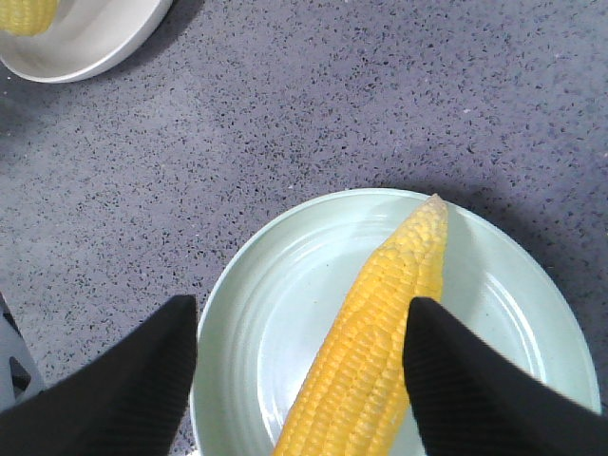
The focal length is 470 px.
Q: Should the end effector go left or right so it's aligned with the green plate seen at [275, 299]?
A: left
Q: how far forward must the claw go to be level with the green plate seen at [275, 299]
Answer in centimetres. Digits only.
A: 12.6
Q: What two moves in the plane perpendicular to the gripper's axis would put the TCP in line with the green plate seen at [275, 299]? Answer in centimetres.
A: left: 1.5, down: 6.7
